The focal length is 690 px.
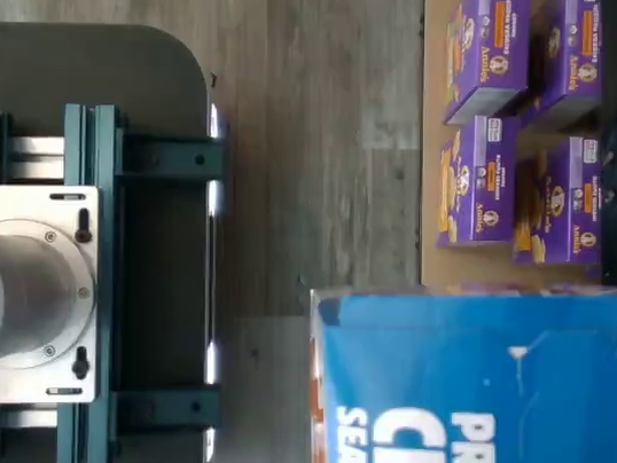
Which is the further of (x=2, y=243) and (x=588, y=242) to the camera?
(x=588, y=242)

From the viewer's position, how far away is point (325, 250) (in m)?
1.005

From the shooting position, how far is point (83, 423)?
616 mm

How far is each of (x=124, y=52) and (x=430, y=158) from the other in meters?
0.443

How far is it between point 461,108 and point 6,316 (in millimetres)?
578

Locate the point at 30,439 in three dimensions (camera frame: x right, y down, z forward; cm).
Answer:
(-26.2, 19.6, 66.4)

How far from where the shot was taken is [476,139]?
74.7cm

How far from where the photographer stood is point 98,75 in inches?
26.69

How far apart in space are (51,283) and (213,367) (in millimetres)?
211

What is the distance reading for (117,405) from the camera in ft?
2.076

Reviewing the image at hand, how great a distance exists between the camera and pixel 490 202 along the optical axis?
2.431 ft

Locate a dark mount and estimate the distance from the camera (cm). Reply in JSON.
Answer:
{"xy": [103, 282], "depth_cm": 60.7}

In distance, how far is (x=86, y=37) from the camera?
68.0 cm

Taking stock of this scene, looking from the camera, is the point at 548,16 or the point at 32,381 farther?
the point at 548,16

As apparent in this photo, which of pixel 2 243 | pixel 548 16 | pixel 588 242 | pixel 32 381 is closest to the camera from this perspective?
pixel 2 243

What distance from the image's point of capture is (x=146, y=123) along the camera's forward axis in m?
0.677

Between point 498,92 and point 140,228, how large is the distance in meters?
0.411

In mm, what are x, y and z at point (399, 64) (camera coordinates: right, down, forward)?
(135, -246, 1021)
